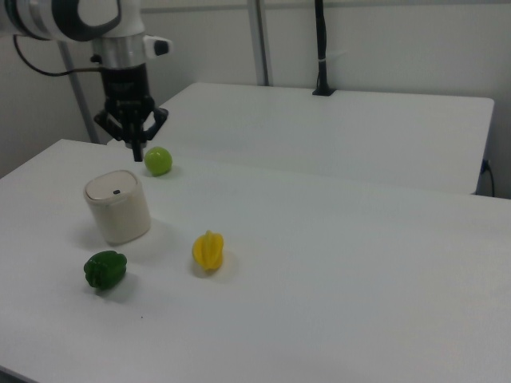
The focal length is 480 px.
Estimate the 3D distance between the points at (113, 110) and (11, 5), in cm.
22.2
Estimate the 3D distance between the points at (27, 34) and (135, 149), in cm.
25.4
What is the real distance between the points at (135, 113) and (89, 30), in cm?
18.3
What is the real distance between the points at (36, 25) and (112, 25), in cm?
10.3
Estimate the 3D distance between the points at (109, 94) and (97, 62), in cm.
5.4
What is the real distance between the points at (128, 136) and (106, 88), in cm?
9.6
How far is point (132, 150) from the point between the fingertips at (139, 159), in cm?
2.7
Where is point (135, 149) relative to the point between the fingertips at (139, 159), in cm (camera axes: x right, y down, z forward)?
-0.2, -1.6, -2.3
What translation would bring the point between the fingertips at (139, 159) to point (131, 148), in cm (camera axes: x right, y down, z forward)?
-1.0, -1.9, -2.0
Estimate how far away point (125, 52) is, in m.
0.760
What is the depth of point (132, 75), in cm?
78.7
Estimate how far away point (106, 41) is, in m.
0.747
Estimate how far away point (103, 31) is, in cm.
70.7
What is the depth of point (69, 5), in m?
0.645
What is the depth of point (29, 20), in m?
0.673
